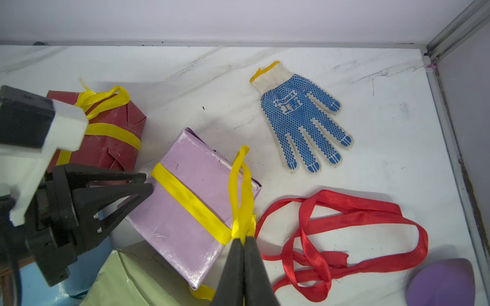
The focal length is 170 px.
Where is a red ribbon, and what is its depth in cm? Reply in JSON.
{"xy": [363, 212], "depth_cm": 26.3}
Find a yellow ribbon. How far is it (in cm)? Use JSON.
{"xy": [89, 98], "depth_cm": 26.8}
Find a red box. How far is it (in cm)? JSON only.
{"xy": [104, 152], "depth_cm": 25.4}
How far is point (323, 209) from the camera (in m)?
0.281
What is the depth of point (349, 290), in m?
0.248
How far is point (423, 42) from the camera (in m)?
0.381
